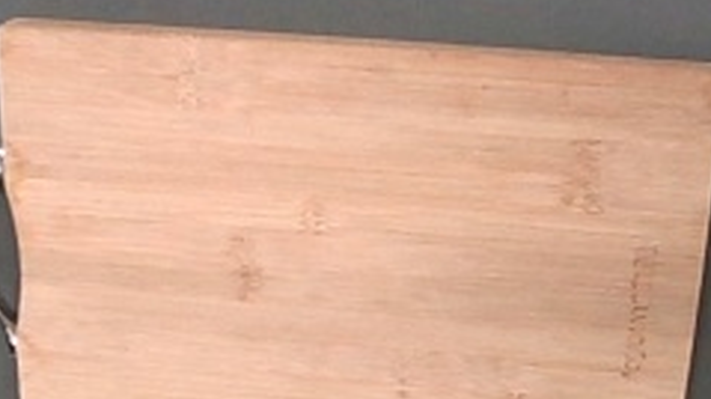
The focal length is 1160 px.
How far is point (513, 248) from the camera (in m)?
0.533
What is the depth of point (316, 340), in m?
0.559
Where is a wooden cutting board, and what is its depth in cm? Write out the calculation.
Pixel: (337, 272)
Edges: (22, 253), (696, 298)
Span in pixels = sqrt((696 - 22)^2 + (298 - 253)^2) = 676 px
Real span: about 32.3 cm
Distance = focal length * real span / span in pixels = 1160 * 32.3 / 676 = 55.4 cm
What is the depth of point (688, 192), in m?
0.517
